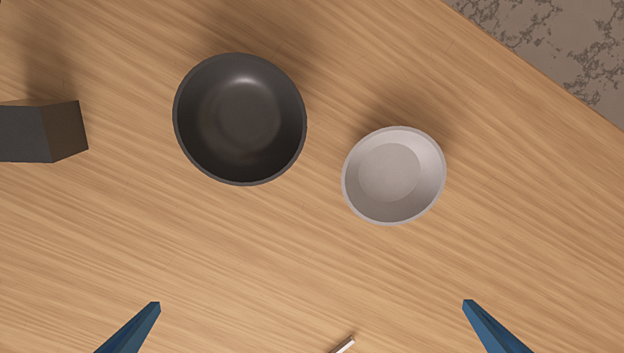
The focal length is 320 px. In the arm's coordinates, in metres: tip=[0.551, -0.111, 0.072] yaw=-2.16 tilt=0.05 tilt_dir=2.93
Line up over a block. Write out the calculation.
Block: pixel (40, 130)
Spot straight below the gripper: (307, 173)
Offset right in the image ≈ -0.168 m
Offset up in the image ≈ 0.043 m
Image right, in the arm's axes = (cos(yaw), sin(yaw)) = (cos(-2.16), sin(-2.16)) = (-0.556, -0.831)
Image up, in the arm's axes = (-sin(yaw), cos(yaw)) = (0.831, -0.556)
Move = offset right × image right + offset up × image up = -0.168 × (-0.556, -0.831) + 0.043 × (0.831, -0.556) = (0.129, 0.116) m
New position = tip + move = (0.551, -0.111) + (0.129, 0.116) = (0.680, 0.005) m
Distance to move = √(0.129² + 0.116²) = 0.173 m
Lined up already (within 0.02 m)? 0.173 ≥ 0.02, so no
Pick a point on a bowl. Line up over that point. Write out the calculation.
Bowl: pixel (239, 119)
Spot straight below the gripper: (307, 173)
Offset right in the image ≈ -0.050 m
Offset up in the image ≈ 0.044 m
Image right, in the arm's axes = (cos(yaw), sin(yaw)) = (cos(-2.16), sin(-2.16)) = (-0.556, -0.831)
Image up, in the arm's axes = (-sin(yaw), cos(yaw)) = (0.831, -0.556)
Move = offset right × image right + offset up × image up = -0.050 × (-0.556, -0.831) + 0.044 × (0.831, -0.556) = (0.064, 0.017) m
New position = tip + move = (0.551, -0.111) + (0.064, 0.017) = (0.615, -0.094) m
Distance to move = √(0.064² + 0.017²) = 0.066 m
Lined up already (within 0.02 m)? 0.066 ≥ 0.02, so no
